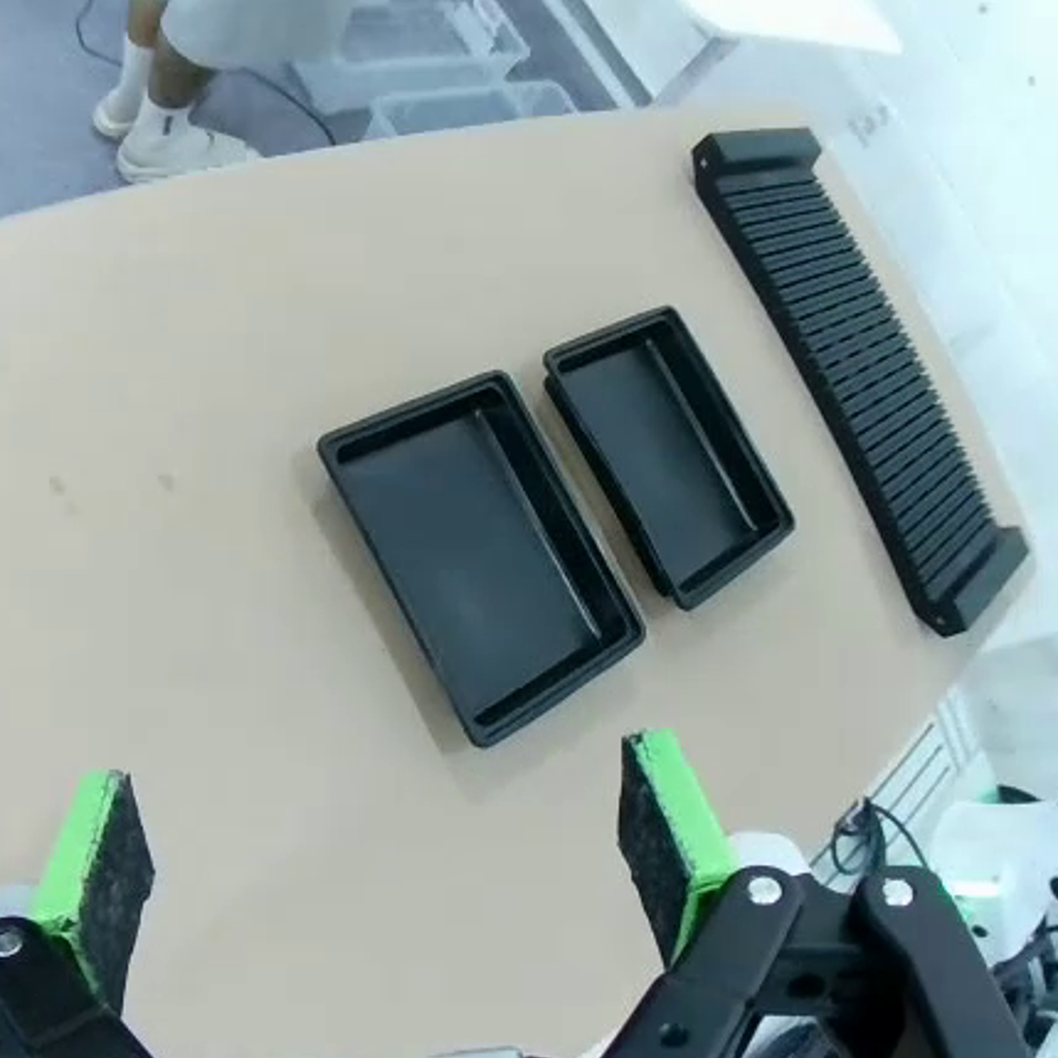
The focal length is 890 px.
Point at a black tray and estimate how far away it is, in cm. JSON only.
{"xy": [516, 607], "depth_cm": 52.3}
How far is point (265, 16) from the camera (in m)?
1.179
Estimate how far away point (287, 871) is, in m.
0.424
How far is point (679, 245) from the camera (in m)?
0.692
